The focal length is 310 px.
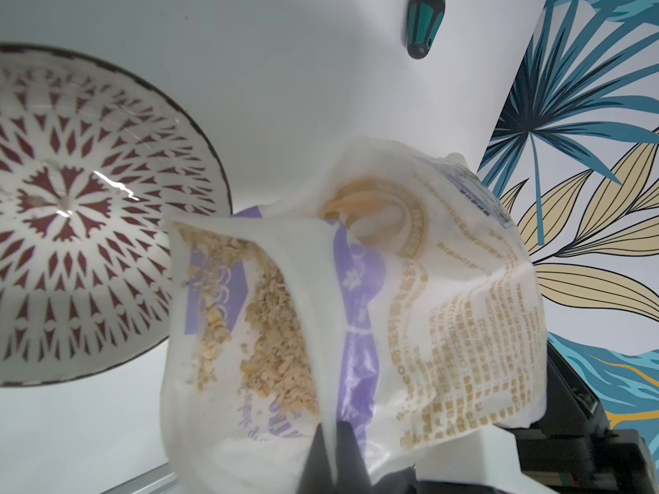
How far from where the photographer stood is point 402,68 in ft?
1.020

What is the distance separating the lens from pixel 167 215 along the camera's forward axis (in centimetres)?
16.6

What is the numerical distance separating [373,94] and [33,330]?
28.4 cm

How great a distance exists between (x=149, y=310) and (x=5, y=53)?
0.346ft

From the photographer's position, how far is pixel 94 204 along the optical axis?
5.93 inches

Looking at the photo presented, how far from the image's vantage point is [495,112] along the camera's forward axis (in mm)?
540

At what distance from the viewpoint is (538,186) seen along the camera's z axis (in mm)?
560

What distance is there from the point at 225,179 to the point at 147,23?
0.082 meters

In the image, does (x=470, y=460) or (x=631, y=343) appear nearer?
(x=470, y=460)

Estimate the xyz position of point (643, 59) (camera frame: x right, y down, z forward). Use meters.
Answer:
(0.490, -0.273, 0.487)

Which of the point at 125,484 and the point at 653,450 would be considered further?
the point at 653,450

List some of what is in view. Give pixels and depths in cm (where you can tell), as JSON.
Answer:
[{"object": "breakfast bowl", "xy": [33, 211], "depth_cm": 13.5}, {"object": "bag", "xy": [394, 307]}]

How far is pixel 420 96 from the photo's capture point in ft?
1.159

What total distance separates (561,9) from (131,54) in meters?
0.720

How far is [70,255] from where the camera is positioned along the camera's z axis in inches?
5.84

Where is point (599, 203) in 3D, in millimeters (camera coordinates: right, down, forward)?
(442, -65, 505)

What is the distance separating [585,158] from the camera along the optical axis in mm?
522

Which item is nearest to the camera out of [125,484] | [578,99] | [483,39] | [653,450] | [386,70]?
[125,484]
